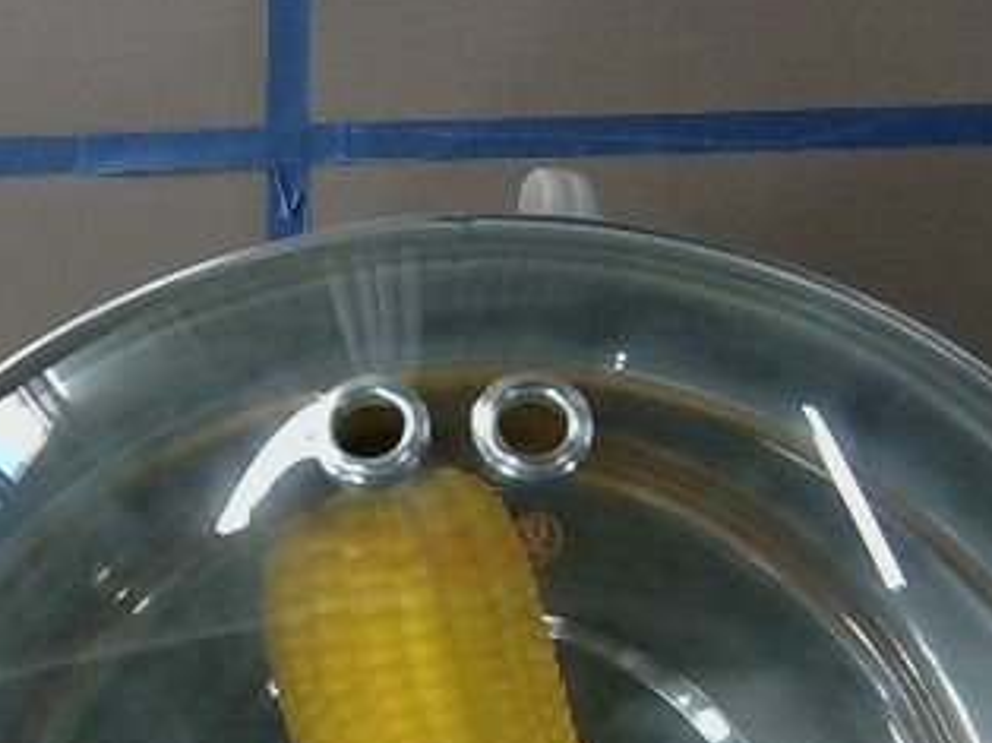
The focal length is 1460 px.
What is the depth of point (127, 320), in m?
0.210
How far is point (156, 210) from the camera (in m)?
0.349
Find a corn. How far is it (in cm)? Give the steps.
Pixel: (424, 709)
Opposite edges: (288, 720), (550, 650)
Apparent size = sqrt((550 - 288)^2 + (720 - 650)^2) = 271 px
Physical size ≈ 4.7 cm
Distance from the camera = focal length * physical size / apparent size = 1460 * 4.7 / 271 = 25.3 cm
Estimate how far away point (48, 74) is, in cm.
35.2
